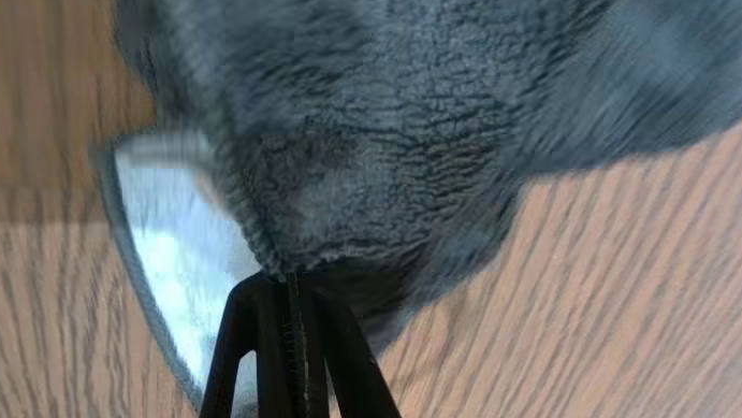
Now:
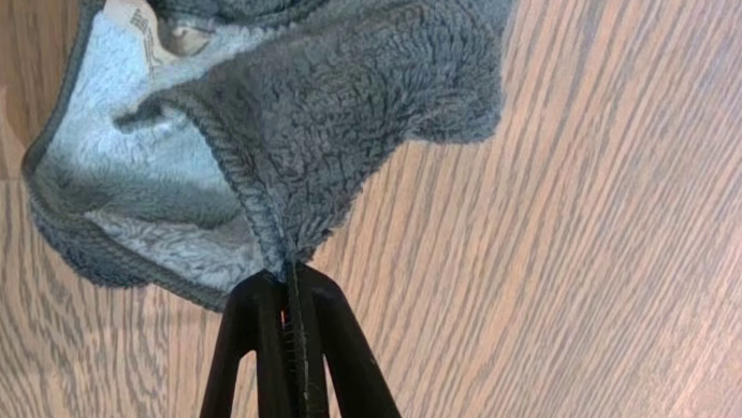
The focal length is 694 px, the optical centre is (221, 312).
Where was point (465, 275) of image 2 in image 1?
[555, 332]
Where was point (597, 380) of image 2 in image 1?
out of view
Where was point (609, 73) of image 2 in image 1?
out of view
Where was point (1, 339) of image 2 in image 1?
out of view
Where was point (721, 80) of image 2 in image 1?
out of view
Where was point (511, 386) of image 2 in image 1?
out of view
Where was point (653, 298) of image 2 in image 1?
out of view
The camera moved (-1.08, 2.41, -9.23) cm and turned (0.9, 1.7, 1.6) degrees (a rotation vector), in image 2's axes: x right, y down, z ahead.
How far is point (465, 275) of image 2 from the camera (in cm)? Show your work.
In image 1: (555, 332)
Lens distortion: small
Corrected for the turn = (555, 332) rotated by (-0.9, -1.7, -1.6) degrees = (531, 334)
Shift in x = 531 - 465 = 66 px
Pixels from centre = 531 - 221 = 310 px
Depth = (focal length × move right - pixels from centre × move ahead) / shift = (694 × (-1.08) - 310 × (-9.23)) / 66 = (-749.52 - (-2861.3)) / 66 = 2111.78 / 66 = 32.0 cm
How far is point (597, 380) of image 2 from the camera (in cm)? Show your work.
In image 1: out of view, so can't triangulate
Depth by eye ≈ 37.0 cm
